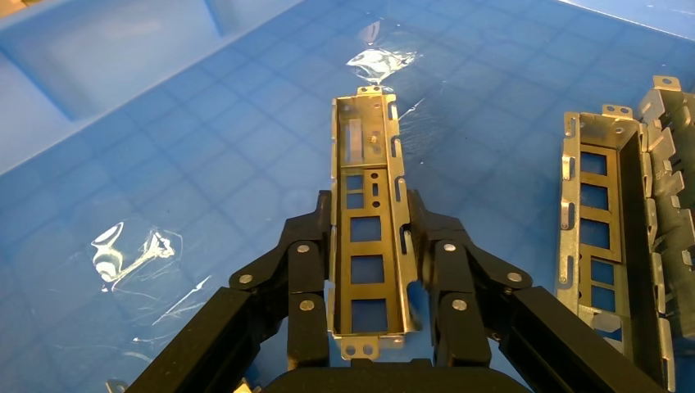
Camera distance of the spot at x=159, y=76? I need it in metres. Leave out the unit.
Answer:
0.282
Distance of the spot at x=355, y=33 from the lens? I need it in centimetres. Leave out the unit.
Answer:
28.8
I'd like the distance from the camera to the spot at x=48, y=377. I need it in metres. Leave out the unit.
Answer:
0.165
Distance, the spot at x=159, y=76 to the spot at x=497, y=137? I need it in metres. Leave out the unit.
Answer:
0.257
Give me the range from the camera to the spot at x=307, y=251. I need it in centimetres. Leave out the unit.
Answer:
11.8
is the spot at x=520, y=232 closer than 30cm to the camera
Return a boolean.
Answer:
True
